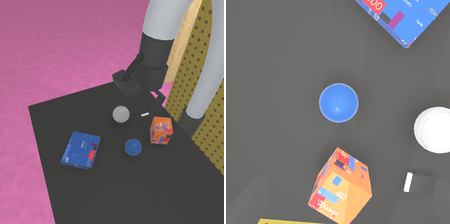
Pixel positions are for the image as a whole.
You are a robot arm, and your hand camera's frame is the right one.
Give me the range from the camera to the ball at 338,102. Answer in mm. 250 mm.
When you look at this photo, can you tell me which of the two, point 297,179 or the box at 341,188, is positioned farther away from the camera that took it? Point 297,179.
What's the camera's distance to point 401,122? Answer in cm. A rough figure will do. 31 cm.
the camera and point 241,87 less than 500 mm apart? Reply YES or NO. YES.
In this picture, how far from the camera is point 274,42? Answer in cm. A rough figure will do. 30 cm.
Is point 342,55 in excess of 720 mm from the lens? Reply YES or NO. NO.
